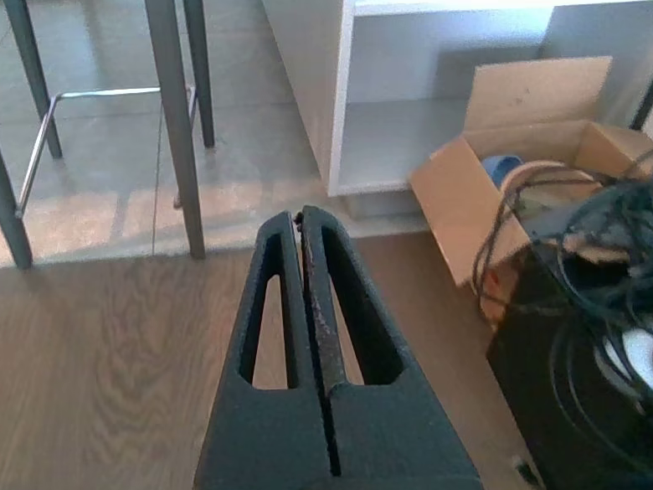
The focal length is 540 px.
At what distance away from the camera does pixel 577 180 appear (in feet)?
3.256

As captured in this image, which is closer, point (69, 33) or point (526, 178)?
point (526, 178)

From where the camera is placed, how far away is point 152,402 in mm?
803

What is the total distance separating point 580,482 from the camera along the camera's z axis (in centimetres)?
68.6

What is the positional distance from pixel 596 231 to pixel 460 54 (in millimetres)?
701

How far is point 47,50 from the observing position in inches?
68.56

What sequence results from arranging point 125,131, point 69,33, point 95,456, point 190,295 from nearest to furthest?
point 95,456
point 190,295
point 125,131
point 69,33

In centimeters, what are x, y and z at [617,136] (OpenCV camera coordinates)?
(50.7, -19.0, 101.4)

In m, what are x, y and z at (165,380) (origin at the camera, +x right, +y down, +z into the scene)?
(-0.257, 0.216, 0.833)

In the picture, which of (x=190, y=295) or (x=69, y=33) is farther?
(x=69, y=33)

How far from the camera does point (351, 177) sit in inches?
41.80

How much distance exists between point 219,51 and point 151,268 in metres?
1.031

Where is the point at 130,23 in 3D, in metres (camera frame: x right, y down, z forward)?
(-0.737, -0.832, 1.942)

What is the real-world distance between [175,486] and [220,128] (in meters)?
0.948

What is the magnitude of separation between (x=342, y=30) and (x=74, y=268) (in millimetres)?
657

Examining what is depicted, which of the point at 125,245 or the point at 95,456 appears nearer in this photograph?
the point at 95,456

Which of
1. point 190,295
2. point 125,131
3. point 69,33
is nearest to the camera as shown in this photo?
point 190,295

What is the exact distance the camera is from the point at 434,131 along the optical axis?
119.8 centimetres

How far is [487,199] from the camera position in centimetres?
87.7

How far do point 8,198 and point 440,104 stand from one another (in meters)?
0.949

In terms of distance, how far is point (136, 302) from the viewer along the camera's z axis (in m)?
0.946

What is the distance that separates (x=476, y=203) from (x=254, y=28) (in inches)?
53.47

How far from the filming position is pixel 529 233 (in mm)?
855
